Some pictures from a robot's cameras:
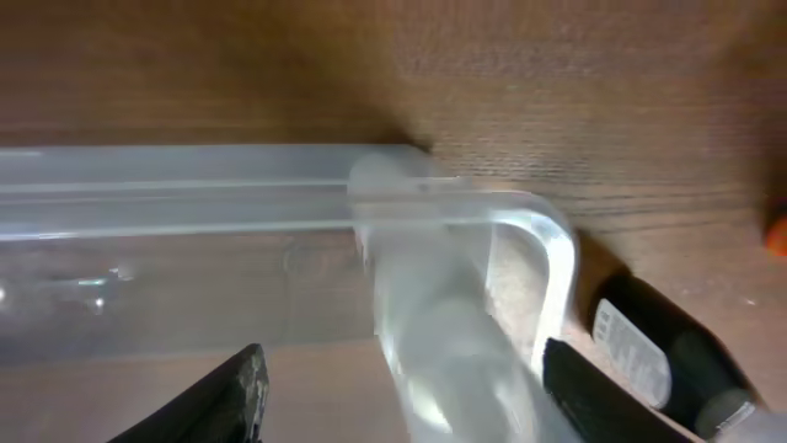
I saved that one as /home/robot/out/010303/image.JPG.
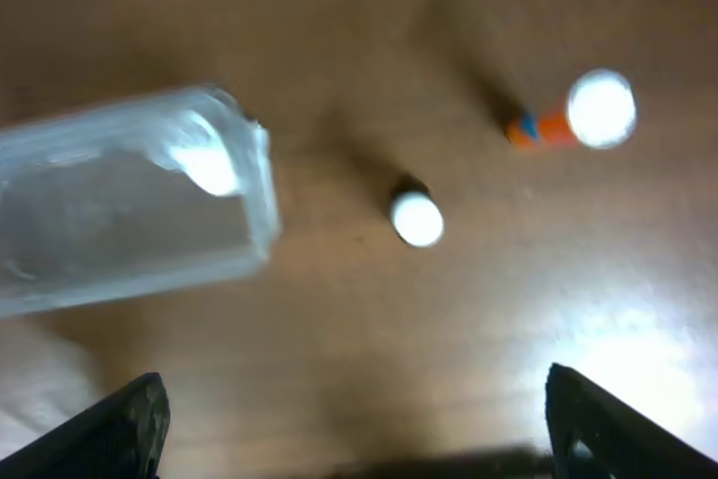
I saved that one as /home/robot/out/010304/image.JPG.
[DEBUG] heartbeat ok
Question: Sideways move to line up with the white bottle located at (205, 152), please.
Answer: That's 3.6 in to the left.

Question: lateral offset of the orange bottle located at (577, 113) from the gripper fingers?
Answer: 5.2 in to the right, roughly.

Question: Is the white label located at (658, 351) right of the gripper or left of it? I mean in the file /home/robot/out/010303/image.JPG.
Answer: Hmm, right.

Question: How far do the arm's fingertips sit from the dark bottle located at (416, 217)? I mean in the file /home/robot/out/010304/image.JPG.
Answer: About 7.8 in straight-line.

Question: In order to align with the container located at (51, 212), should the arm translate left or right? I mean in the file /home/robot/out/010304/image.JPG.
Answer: Pretty sure it's left.

